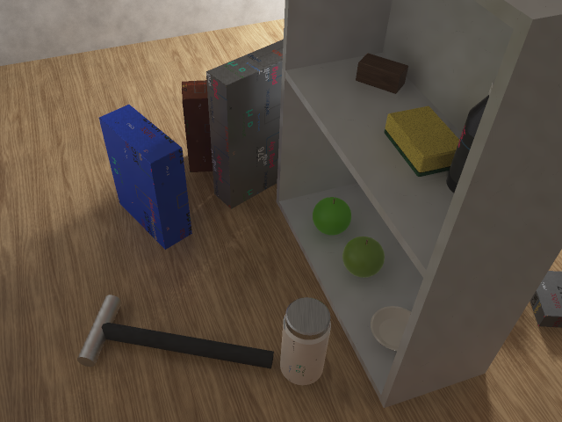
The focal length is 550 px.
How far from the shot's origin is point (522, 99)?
0.421 m

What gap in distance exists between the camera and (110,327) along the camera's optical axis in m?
0.814

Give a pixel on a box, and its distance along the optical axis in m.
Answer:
(560, 302), 0.876 m

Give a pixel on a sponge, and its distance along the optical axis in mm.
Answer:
(421,140), 675 mm

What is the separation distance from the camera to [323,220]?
0.939m

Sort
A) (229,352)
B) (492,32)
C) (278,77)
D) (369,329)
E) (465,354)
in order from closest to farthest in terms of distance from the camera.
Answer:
(492,32), (465,354), (229,352), (369,329), (278,77)

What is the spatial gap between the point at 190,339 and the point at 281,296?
17.0 cm

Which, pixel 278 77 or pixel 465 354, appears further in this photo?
pixel 278 77

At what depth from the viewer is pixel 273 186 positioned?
1078 mm

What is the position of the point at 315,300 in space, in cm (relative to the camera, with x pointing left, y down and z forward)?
(-4.5, 11.7, 73.1)

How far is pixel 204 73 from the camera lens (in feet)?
4.439

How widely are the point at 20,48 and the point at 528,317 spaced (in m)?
1.262

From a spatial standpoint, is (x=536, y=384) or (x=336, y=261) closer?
(x=536, y=384)

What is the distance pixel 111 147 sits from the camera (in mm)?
913

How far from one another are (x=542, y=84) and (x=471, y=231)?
15.8 centimetres

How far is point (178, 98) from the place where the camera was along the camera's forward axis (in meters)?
1.277

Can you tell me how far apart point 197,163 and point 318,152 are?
25.2 cm

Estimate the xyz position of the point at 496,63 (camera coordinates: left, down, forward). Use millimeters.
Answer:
(-246, -168, 647)

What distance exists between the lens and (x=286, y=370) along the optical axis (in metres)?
0.776

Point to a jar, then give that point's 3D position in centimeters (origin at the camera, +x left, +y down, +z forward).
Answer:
(305, 340), at (-3.1, 16.5, 70.7)
